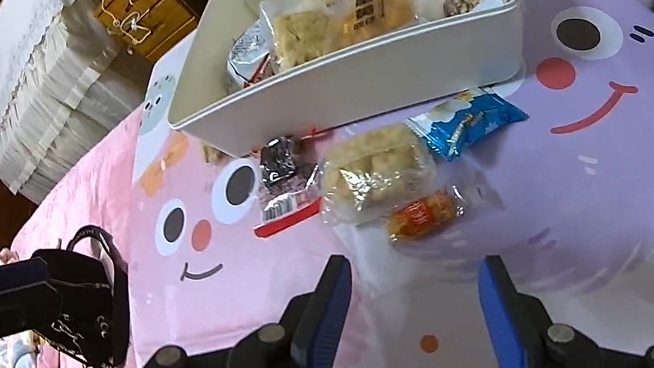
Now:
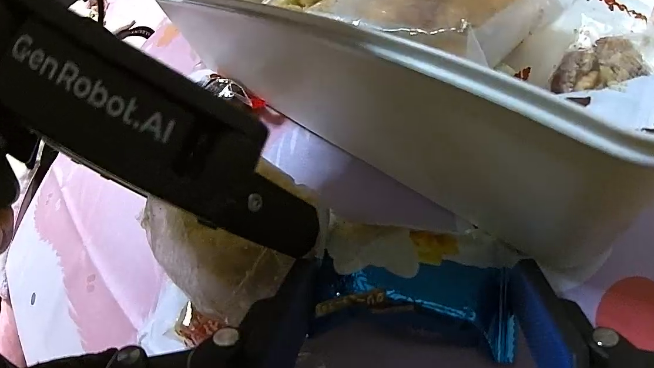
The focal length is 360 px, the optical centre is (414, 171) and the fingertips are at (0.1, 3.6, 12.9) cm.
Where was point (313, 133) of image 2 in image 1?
[357, 121]
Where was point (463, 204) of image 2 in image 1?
[458, 82]
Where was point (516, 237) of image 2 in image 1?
[486, 79]
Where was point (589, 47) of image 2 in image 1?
out of view
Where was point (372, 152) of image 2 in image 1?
[397, 98]
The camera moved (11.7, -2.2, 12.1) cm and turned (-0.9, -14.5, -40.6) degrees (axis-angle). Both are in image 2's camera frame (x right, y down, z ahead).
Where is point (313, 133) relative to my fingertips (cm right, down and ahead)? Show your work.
Match in image 1: (357, 121)
Lens distortion: small
Corrected for the turn = (357, 121) rotated by (0.9, 14.5, 40.6) degrees = (490, 121)
Parallax in x = 490 − 313 = 177 px
Pixels from centre = 490 − 414 = 76 px
Depth = (focal length × move right − pixels from centre × move ahead) ÷ parallax = (360 × 11.7 − 76 × 12.1) ÷ 177 = (4212 − 919.6) ÷ 177 = 3292.4 ÷ 177 = 18.6 cm
Right of the camera ≈ -5.4 cm
Down from the camera ≈ -2.0 cm
Offset = (right, down, depth) − fingertips = (-5.4, -2.0, 18.6) − (0.1, 3.6, 12.9) = (-5.5, -5.6, 5.7) cm
Would the fingertips close on that exact spot? no
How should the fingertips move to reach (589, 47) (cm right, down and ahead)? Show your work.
Match in image 1: out of view, so can't triangulate
Depth ≈ 14.3 cm
Right of the camera ≈ 7.9 cm
Down from the camera ≈ -5.6 cm
Offset = (right, down, depth) − fingertips = (7.9, -5.6, 14.3) − (0.1, 3.6, 12.9) = (7.8, -9.2, 1.4) cm
Would the fingertips close on that exact spot? no
